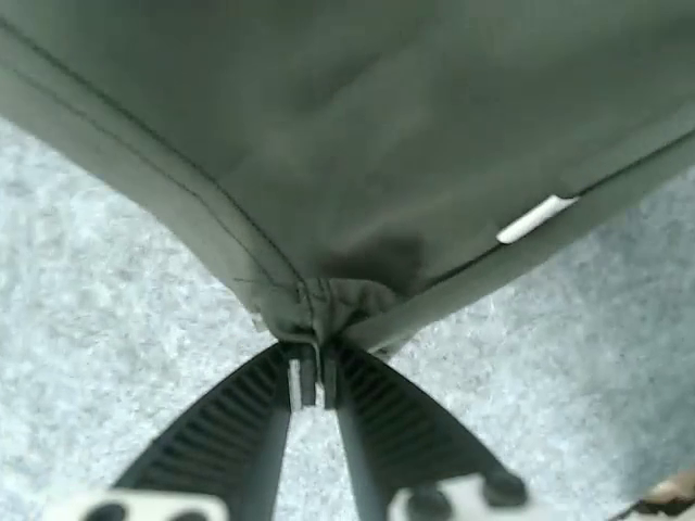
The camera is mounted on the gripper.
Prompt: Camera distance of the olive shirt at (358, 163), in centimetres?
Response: 14.7 cm

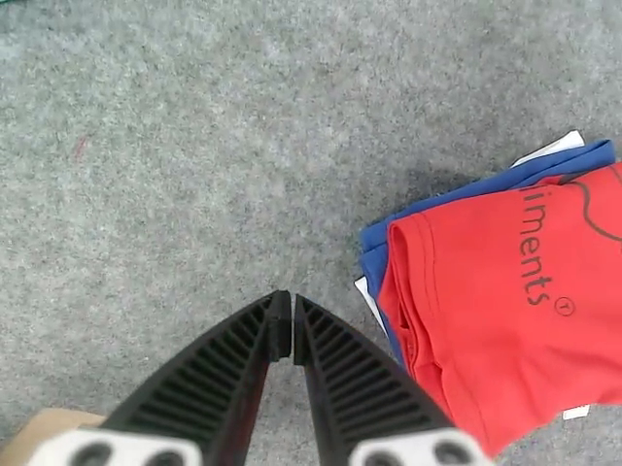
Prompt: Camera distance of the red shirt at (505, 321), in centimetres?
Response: 24.5 cm

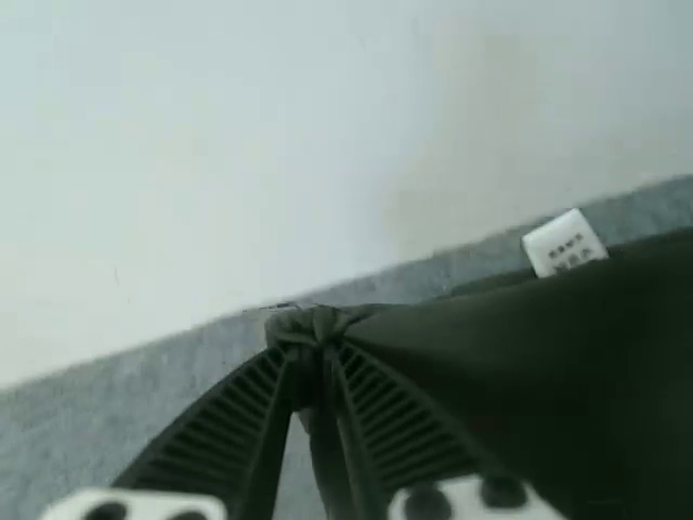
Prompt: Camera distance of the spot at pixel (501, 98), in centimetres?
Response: 23.3 cm

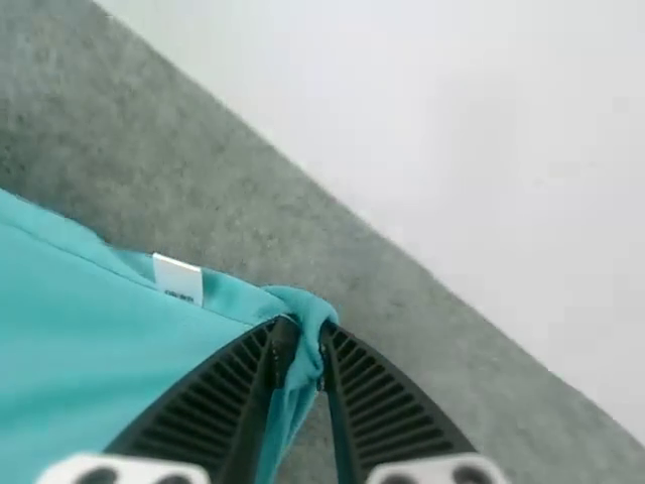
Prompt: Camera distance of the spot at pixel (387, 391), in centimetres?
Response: 9.5 cm

